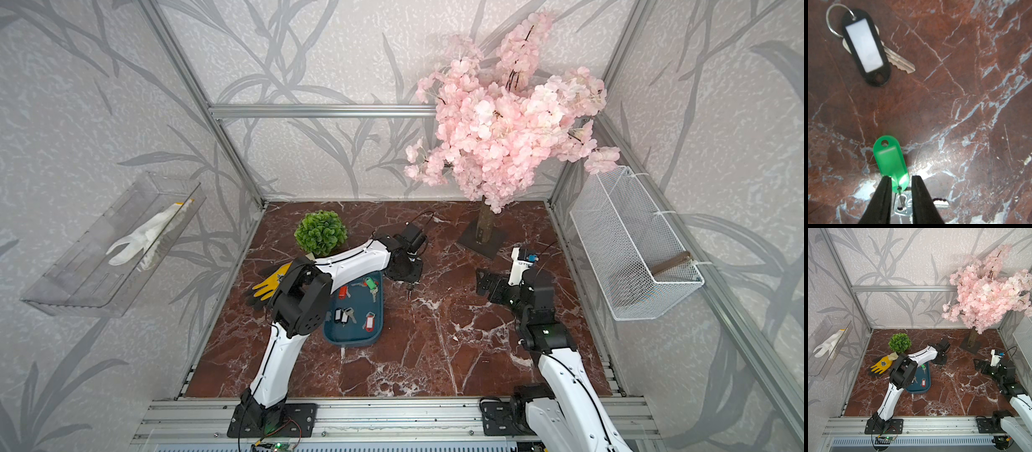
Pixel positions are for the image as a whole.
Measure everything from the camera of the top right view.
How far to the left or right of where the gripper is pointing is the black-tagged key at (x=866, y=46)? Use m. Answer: 0.024 m left
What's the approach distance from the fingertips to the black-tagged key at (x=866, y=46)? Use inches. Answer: 1.3 in
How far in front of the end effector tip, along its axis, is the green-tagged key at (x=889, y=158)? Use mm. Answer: 14 mm
